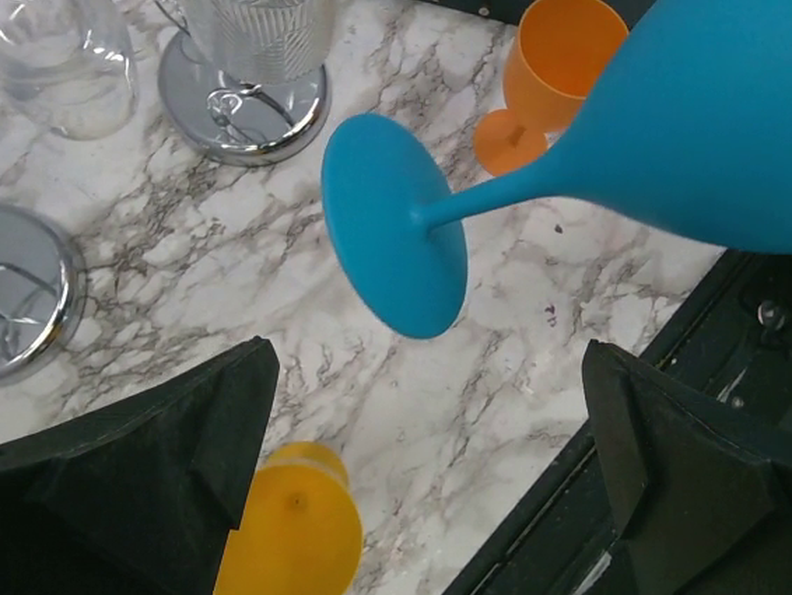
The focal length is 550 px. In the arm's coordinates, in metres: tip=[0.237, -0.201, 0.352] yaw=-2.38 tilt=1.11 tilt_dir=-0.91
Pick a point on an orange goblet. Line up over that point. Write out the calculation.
Orange goblet: pixel (570, 32)
Spot straight below the gripper: (369, 392)
Offset right in the image: about 0.135 m
Offset up in the image: about 0.259 m
Image right, in the arm's axes = (cos(yaw), sin(yaw)) = (cos(-2.38), sin(-2.38)) = (-0.724, -0.690)
Image up, in the arm's axes = (-sin(yaw), cos(yaw)) = (0.690, -0.724)
Move = offset right * image right + offset up * image up = 0.135 * (-0.724, -0.690) + 0.259 * (0.690, -0.724) = (0.081, -0.281) m
Target = tip + move = (0.237, -0.201) + (0.081, -0.281) = (0.318, -0.482) m
Distance to move = sqrt(0.081^2 + (-0.281)^2) = 0.292 m
Lined up before the move (within 0.02 m)? 0.292 >= 0.02, so no
